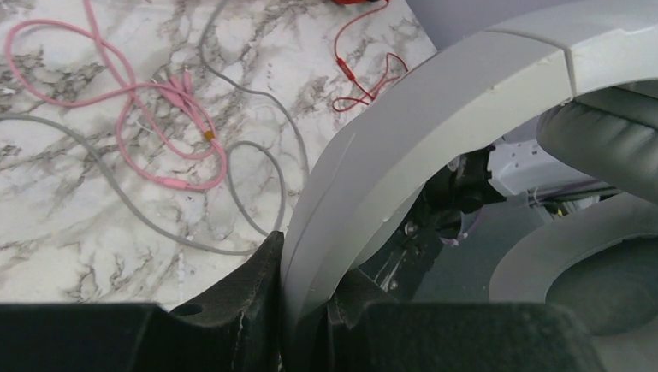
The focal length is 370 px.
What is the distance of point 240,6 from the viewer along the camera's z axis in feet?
1.693

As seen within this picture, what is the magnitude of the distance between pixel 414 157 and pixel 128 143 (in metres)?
0.407

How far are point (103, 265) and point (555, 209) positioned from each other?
95.0 cm

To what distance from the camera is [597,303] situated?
0.144 meters

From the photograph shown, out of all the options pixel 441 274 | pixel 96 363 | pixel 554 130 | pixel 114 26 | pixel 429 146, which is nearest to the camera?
pixel 96 363

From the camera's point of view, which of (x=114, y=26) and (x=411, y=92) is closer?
(x=411, y=92)

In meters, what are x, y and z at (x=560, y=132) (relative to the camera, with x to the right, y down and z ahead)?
(0.067, -0.015, 0.107)

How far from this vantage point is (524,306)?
3.5 centimetres

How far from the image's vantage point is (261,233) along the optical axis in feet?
1.553

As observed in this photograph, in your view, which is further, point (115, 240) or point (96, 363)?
point (115, 240)

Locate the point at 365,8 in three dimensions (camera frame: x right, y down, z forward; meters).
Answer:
(0.066, -0.319, 0.671)

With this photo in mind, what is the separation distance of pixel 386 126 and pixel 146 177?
1.269ft

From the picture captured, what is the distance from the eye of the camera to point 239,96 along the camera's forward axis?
1.609 ft

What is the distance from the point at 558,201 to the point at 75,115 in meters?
0.945

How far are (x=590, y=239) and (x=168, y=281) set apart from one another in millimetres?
384

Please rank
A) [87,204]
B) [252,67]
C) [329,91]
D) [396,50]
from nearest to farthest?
1. [87,204]
2. [252,67]
3. [329,91]
4. [396,50]

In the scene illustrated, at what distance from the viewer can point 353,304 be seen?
0.258 feet

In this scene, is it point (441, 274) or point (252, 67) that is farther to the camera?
point (441, 274)

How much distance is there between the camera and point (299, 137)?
1.754 ft

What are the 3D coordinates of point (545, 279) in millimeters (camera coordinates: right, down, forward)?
(91, 39, 156)

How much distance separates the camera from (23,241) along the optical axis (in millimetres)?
332

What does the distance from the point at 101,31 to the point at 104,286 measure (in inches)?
10.94

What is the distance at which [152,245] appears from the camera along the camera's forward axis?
39.6 cm
